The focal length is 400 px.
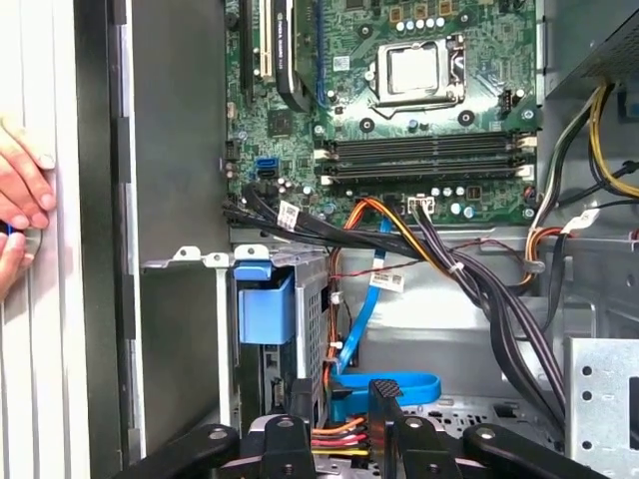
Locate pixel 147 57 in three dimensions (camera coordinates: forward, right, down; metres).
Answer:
(0.211, -0.092, -0.101)

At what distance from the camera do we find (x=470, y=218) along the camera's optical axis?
30.2cm

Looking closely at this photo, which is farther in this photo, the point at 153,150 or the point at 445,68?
the point at 445,68

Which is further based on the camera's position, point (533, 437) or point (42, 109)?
point (42, 109)

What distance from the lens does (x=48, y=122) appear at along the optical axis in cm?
40.7

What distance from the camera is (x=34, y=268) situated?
41.5 cm

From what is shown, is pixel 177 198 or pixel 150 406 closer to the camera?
pixel 150 406

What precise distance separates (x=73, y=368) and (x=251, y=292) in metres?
0.327

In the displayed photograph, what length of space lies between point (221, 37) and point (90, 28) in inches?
6.66

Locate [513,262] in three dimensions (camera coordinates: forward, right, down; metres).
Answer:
(0.306, 0.153, 0.014)

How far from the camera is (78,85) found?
0.621ft

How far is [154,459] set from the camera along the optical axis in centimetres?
9.8

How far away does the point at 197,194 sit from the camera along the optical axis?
28.5 centimetres

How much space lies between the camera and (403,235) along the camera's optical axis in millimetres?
264

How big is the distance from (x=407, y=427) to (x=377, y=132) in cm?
25.2

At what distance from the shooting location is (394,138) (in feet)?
1.011

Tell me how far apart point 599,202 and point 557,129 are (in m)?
0.063
